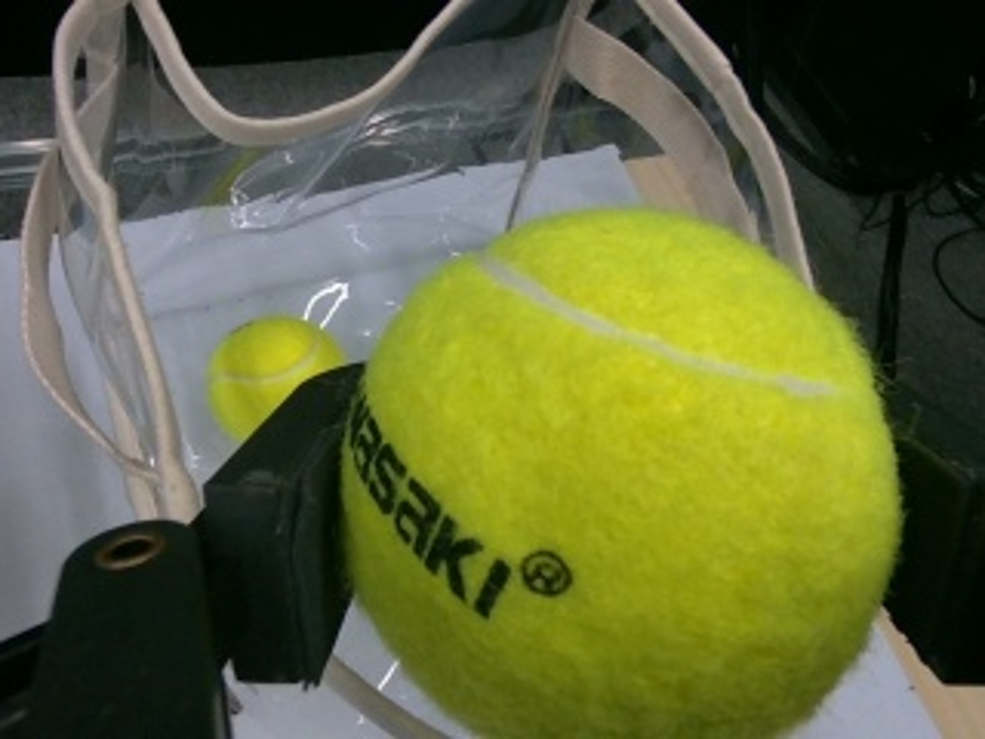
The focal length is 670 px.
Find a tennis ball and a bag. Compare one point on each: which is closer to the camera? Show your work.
Tennis ball: pixel (275, 349), depth ≈ 30.8 cm
Bag: pixel (370, 214), depth ≈ 42.2 cm
Comparison: 30.8 < 42.2
Closer: tennis ball
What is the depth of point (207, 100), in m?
0.196
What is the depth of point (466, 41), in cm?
27.4
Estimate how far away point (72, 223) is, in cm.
19.9
